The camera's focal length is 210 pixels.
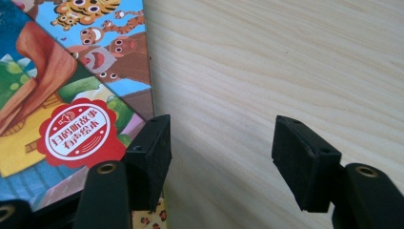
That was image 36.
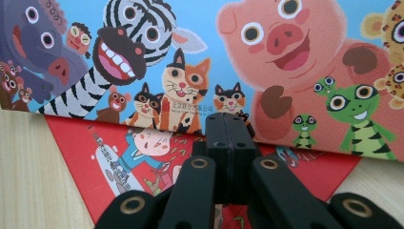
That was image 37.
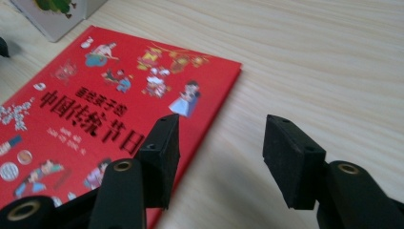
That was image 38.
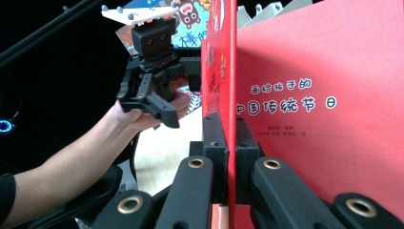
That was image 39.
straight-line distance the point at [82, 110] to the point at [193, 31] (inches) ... 41.1
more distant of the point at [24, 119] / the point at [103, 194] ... point at [24, 119]
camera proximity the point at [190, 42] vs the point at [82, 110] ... point at [190, 42]
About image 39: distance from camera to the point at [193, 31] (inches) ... 19.6
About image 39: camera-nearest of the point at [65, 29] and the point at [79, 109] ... point at [65, 29]
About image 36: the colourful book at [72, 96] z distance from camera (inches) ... 4.6
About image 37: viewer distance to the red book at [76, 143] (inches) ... 4.9
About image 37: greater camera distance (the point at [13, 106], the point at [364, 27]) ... point at [13, 106]
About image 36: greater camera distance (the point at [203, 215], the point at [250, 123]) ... point at [250, 123]
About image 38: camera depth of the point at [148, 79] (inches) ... 6.6
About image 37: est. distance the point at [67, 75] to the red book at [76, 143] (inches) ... 1.6
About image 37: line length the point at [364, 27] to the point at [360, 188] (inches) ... 2.9
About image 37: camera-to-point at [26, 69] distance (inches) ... 4.8
